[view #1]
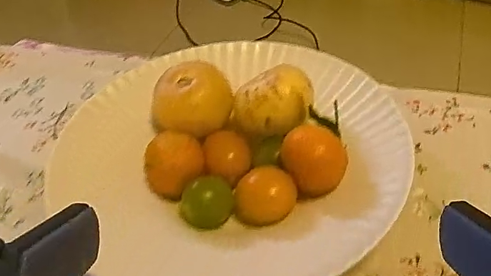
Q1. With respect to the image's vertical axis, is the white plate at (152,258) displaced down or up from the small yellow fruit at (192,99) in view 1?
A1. down

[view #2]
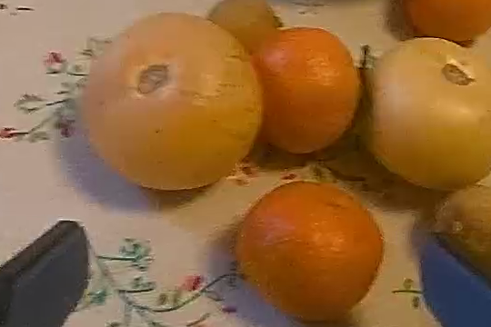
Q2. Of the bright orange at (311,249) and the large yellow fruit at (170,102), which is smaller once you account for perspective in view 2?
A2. bright orange

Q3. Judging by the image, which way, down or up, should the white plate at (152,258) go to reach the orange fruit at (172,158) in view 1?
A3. up

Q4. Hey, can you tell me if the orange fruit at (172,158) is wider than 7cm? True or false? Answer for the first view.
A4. false

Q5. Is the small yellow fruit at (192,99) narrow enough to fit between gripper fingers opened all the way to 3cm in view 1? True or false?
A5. false

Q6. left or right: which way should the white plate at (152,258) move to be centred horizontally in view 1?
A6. right

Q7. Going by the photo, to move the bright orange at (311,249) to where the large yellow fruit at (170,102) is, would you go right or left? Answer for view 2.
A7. left

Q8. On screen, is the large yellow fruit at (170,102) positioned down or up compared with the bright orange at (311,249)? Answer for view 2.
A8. up

